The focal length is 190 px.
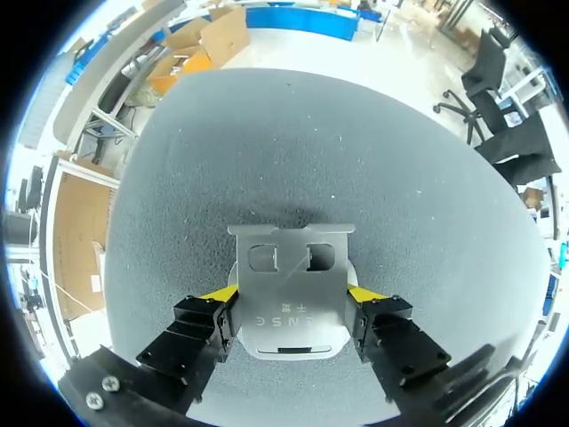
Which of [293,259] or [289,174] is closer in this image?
[293,259]

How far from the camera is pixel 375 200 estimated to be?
12.1cm

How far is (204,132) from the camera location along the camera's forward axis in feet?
0.412

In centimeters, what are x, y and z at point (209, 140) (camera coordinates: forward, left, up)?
(12.5, 6.4, 6.1)

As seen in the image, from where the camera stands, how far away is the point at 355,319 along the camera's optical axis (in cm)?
8.1

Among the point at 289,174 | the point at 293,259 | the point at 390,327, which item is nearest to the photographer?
the point at 390,327

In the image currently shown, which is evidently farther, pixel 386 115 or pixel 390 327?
pixel 386 115

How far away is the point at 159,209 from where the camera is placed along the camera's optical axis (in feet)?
0.393

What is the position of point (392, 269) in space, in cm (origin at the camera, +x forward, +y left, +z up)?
(11.6, -7.1, -3.6)

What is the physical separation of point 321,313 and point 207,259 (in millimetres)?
81

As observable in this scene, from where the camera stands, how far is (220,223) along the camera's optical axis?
0.389ft

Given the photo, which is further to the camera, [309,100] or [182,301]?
[309,100]

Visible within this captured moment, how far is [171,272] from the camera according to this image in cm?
11.5

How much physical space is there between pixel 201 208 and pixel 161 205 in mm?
39

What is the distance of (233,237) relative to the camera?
0.118 m

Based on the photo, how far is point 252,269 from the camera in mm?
98

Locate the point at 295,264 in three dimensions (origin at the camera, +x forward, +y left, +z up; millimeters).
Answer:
(98, -2, -24)

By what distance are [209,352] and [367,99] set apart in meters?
0.201

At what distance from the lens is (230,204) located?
4.74 inches

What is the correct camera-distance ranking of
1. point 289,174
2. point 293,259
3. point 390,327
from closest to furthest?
point 390,327 < point 293,259 < point 289,174

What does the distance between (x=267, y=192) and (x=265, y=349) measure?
3.93 inches

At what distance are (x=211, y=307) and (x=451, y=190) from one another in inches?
7.78

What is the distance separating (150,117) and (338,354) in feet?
0.893
